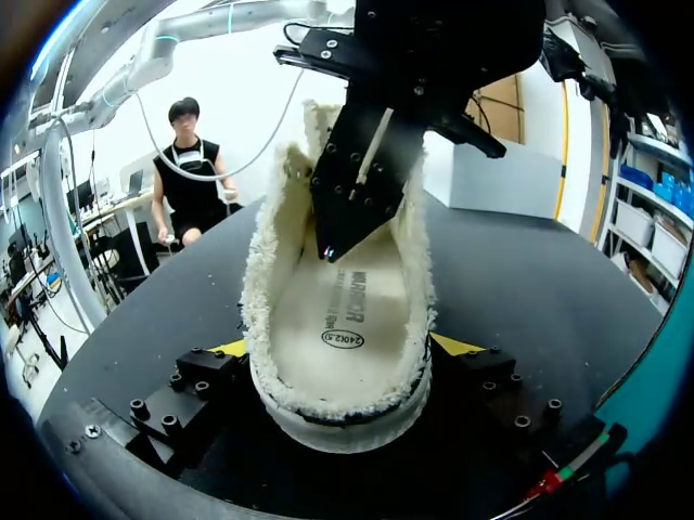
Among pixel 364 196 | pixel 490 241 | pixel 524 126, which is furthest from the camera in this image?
pixel 524 126

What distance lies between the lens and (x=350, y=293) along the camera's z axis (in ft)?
0.39

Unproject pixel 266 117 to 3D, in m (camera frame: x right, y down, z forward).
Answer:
(-0.580, -0.986, 1.330)

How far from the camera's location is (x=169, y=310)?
14.0 cm

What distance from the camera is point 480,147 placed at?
0.355 feet

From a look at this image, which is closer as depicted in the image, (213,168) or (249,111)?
(213,168)

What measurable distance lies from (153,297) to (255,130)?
162.9 cm

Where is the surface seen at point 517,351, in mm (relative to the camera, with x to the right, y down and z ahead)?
(103, 58, 103)

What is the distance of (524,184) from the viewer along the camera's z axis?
0.34 metres

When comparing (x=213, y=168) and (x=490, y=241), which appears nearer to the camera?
(x=490, y=241)

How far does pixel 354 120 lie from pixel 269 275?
0.08 metres

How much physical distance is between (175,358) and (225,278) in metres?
0.09

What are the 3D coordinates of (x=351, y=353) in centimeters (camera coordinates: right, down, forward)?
(0.1, 3.9, 8.7)

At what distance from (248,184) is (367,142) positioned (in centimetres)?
177.7

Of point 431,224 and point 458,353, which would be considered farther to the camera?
point 431,224

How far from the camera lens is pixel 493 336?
118 millimetres

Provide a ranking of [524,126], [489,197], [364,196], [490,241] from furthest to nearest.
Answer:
[524,126] → [489,197] → [490,241] → [364,196]

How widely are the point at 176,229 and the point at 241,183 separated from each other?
0.74 meters

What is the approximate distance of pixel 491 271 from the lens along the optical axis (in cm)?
18.7

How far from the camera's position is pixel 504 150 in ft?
0.33

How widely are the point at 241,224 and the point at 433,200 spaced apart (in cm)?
34.4

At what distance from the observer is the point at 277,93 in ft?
4.08

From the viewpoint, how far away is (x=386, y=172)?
0.10 meters
